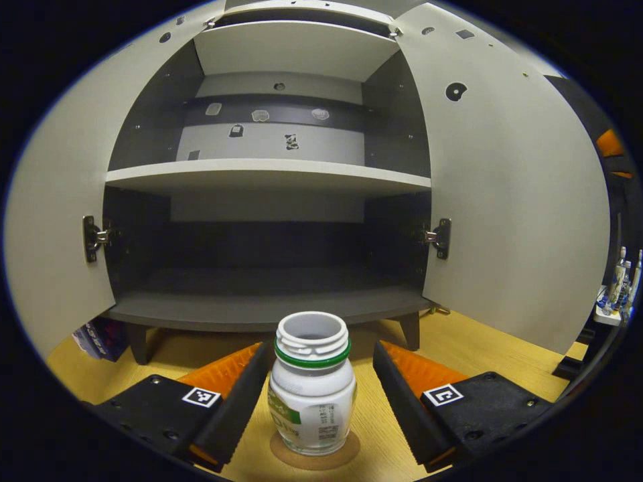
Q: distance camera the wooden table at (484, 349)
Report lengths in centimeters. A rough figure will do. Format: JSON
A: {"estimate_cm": 27}
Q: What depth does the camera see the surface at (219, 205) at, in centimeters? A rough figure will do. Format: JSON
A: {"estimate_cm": 44}
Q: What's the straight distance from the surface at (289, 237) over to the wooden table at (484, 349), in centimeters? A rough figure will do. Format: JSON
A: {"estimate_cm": 51}
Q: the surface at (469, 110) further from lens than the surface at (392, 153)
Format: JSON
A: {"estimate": false}
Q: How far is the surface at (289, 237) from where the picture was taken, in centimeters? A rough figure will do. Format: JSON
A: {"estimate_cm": 50}
